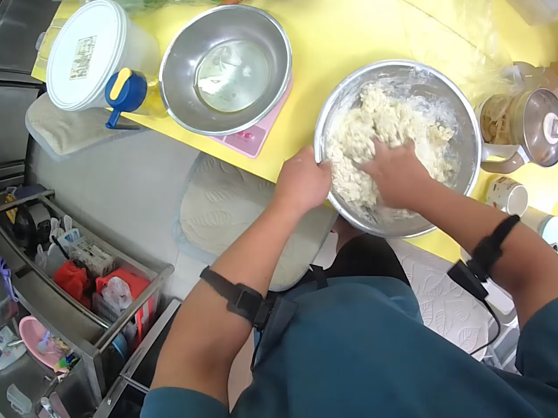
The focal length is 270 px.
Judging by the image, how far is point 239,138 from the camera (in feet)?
1.695

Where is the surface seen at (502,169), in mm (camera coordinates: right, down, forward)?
(420, -76, 383)

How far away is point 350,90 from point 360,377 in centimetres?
43.4

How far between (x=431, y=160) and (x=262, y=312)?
1.472 feet

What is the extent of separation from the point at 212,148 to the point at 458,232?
1.554 feet

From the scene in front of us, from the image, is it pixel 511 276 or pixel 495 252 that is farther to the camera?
pixel 495 252

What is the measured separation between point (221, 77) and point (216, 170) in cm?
28.4

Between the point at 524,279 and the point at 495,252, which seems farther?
the point at 495,252

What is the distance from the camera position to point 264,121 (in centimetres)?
49.9

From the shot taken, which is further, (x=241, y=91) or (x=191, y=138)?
(x=191, y=138)

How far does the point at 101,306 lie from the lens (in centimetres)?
112.7

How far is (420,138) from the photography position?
19.43 inches

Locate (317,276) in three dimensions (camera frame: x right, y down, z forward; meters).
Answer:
(0.076, 0.137, 0.533)

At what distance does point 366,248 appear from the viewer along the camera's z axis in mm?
772

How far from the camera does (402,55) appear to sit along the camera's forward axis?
472 millimetres

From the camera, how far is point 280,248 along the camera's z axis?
352 millimetres

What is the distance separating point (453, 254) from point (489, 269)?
0.309 metres

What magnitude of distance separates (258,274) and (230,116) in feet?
0.972

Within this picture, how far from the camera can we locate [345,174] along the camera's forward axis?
46.9 centimetres

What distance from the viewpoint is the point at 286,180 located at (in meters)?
0.395

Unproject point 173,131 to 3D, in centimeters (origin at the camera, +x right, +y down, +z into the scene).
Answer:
(-23.5, -16.4, 54.5)

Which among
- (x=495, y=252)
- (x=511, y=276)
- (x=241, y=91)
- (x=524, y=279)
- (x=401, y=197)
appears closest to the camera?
(x=524, y=279)

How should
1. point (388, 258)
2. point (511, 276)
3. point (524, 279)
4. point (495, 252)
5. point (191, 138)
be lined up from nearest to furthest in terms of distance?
point (524, 279)
point (511, 276)
point (495, 252)
point (191, 138)
point (388, 258)
